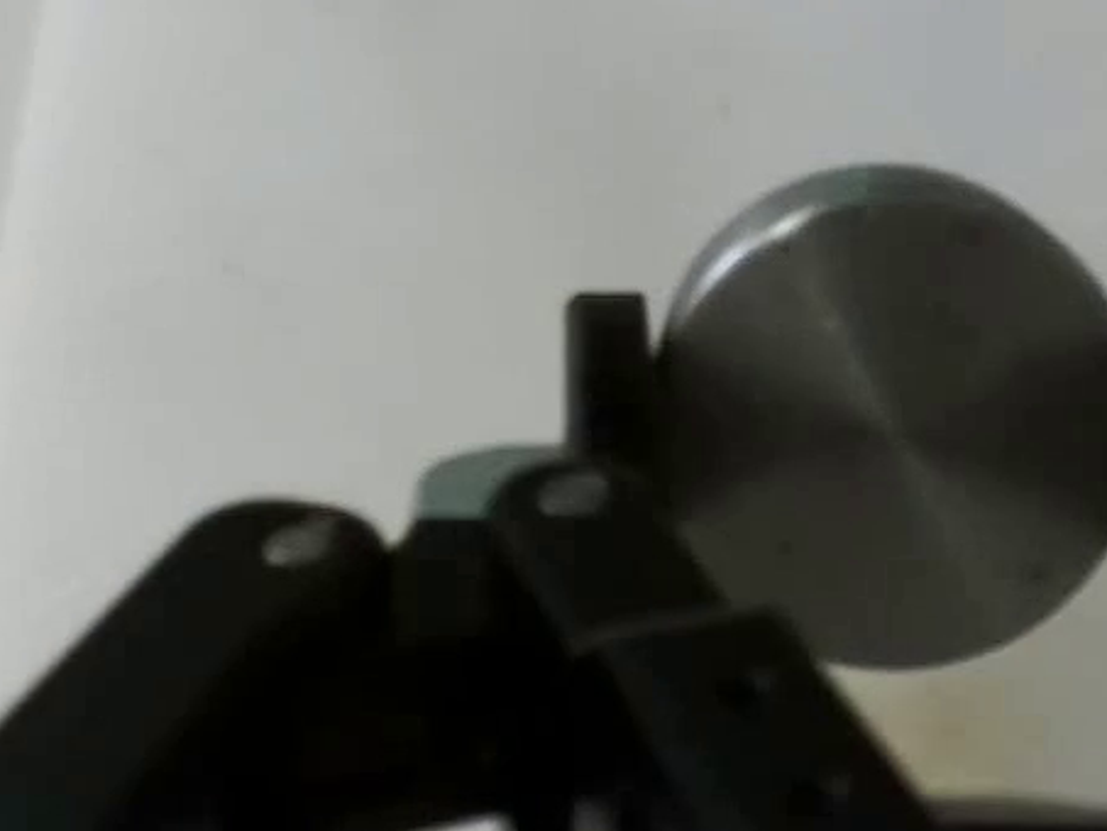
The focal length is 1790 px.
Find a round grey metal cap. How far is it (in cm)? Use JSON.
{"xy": [898, 370], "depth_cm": 15.6}
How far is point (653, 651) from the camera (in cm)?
10.0
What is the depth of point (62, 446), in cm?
27.5
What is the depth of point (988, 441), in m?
0.156
